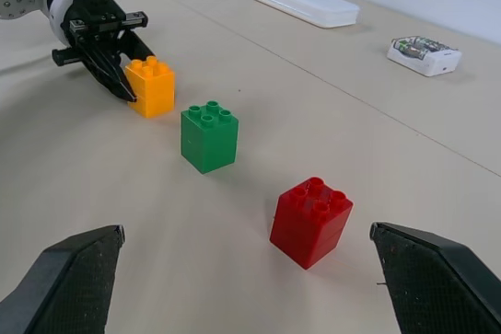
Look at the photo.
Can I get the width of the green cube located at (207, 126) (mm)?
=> 42
